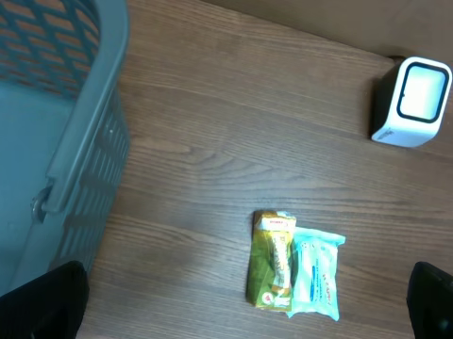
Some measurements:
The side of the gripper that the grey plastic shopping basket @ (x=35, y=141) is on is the left.
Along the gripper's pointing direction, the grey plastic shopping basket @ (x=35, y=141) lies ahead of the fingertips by 32.6 cm.
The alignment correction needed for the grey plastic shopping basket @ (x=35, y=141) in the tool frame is 28.9 cm to the left and 7.8 cm down.
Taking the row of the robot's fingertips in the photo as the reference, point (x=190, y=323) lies below it.
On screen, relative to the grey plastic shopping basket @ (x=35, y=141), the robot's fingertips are lower.
